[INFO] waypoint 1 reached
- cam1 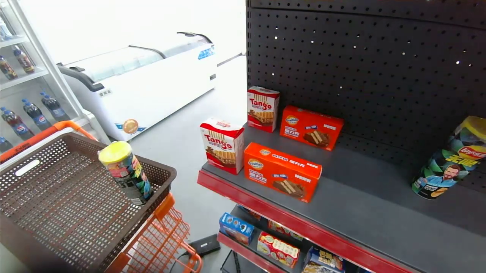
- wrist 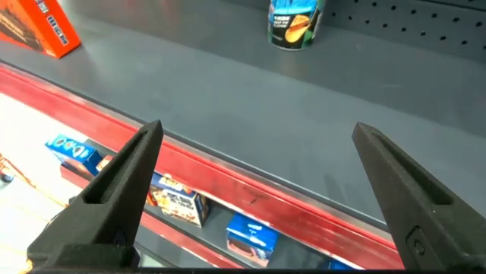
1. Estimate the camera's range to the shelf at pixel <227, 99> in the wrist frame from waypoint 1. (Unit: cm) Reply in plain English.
Close to 30.8 centimeters.
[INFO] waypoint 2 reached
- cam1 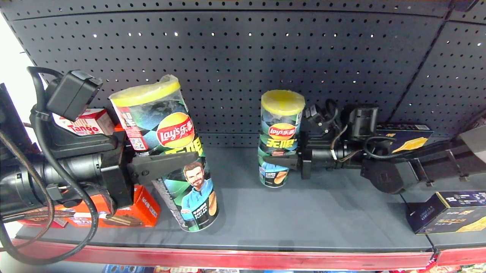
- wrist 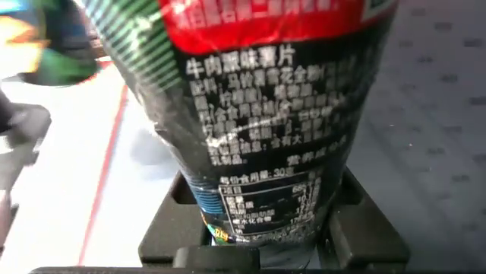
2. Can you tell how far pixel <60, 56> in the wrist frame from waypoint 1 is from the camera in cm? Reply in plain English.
That's 33.9 centimeters.
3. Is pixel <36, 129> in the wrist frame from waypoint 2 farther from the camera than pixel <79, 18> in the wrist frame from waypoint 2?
yes
